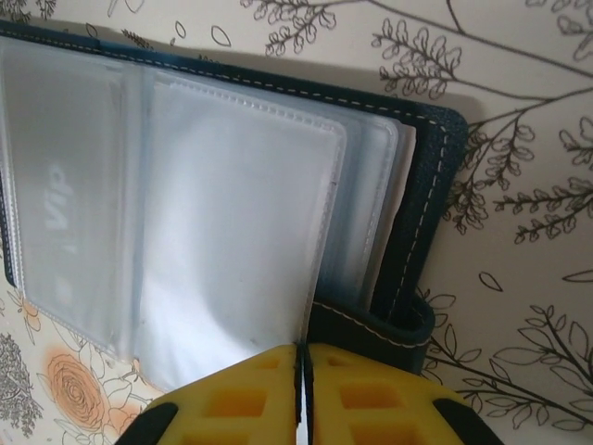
The estimated depth of the spot at pixel [364, 274] from the camera is 8 cm.
The distance from the camera to the spot at pixel [470, 34] is 7 cm.
The camera sees the spot at pixel [206, 216] at a depth of 9 cm.
